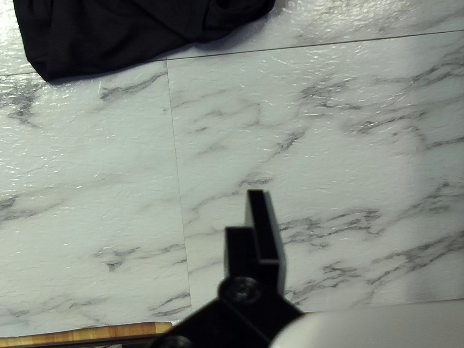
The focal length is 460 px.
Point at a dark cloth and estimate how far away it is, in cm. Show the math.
Pixel: (107, 13)
Edges: (18, 21), (249, 21)
Apparent size = 249 - 18 = 231 px
True size ≈ 22.3 cm
Distance from the camera = focal length · true size / apparent size = 460 · 22.3 / 231 = 44.4 cm
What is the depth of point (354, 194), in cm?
47.7
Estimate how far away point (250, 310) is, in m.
0.10
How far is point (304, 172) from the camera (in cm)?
47.3
